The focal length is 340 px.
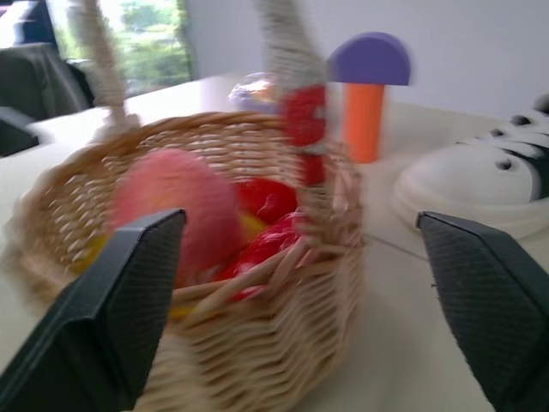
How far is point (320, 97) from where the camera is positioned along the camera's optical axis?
109 millimetres

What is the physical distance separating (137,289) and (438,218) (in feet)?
0.253

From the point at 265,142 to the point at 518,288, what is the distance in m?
0.216

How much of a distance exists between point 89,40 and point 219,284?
0.189 m

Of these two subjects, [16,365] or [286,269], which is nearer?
[16,365]

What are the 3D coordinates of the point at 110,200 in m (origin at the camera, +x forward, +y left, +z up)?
(0.244, 0.116, 0.004)

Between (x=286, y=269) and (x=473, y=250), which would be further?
(x=286, y=269)

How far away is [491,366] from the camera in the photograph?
68mm

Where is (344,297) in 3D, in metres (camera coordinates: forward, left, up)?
(0.155, -0.034, -0.042)

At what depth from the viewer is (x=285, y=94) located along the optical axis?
109 millimetres

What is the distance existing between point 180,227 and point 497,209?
266mm

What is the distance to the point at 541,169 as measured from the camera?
264mm

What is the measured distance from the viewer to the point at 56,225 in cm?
20.0

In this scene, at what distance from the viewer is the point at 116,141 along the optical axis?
0.790ft

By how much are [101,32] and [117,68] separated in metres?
0.026

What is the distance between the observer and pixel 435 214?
0.098m

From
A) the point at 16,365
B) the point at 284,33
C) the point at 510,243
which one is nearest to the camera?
the point at 16,365

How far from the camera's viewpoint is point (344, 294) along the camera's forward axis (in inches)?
6.05

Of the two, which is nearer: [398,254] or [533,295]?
[533,295]

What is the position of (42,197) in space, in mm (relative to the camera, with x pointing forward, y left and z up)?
(191, 130, 4)

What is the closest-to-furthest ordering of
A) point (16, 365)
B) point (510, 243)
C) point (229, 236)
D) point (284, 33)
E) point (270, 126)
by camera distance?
point (16, 365), point (510, 243), point (284, 33), point (229, 236), point (270, 126)

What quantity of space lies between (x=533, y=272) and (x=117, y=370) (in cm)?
8.0

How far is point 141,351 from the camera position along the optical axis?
6.8cm
